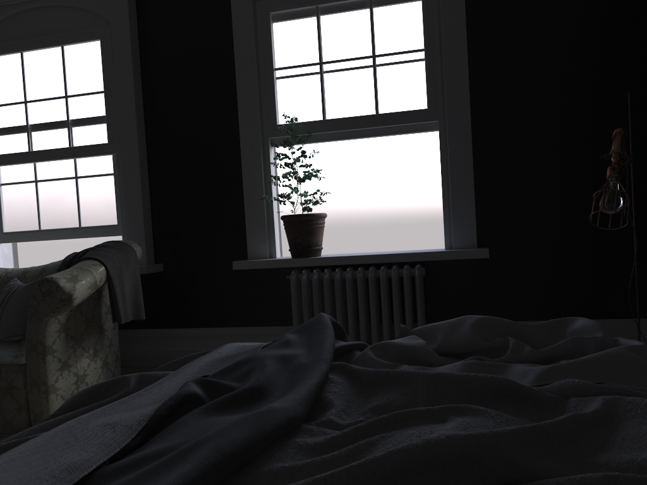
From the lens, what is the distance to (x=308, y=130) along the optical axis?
451 centimetres

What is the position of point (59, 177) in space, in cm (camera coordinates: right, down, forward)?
(-243, -70, 514)

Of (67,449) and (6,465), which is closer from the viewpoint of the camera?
(6,465)

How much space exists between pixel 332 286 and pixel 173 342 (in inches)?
62.7

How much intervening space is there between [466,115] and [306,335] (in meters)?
2.93

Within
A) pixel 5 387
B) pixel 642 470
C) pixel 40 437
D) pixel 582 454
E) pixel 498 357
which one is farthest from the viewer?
pixel 5 387

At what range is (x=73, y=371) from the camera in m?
3.56

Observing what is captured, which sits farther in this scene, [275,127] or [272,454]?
[275,127]

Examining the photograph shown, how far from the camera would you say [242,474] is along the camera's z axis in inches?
39.3

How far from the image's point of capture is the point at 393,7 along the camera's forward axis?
4.33 metres

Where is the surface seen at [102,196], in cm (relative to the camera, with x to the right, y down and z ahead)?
(-200, -52, 505)

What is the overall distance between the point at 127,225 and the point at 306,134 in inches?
69.8

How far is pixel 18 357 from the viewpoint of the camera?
3.55m

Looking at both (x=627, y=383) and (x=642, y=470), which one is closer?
(x=642, y=470)

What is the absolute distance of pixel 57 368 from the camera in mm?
3427

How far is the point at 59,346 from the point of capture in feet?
11.3

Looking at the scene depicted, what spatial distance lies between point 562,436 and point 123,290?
127 inches

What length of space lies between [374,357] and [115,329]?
2.93 m

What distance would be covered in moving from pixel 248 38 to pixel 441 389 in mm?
3933

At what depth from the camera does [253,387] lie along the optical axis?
4.53 ft

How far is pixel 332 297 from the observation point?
4373 mm

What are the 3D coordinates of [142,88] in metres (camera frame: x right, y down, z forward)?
(-1.60, -1.46, 4.94)

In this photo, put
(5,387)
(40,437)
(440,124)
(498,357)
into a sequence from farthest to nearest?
(440,124), (5,387), (498,357), (40,437)
